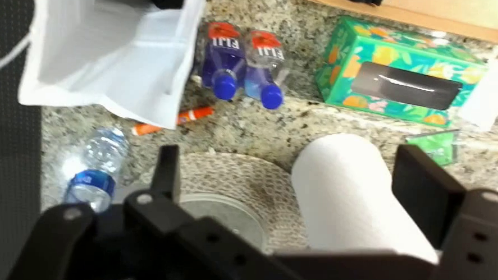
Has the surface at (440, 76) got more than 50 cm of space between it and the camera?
Yes.
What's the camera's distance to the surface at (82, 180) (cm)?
53.4
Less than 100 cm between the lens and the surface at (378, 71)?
Yes.
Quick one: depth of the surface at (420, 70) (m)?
0.657
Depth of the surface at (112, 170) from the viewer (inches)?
23.9
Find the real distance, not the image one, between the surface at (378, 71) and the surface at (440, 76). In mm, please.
100
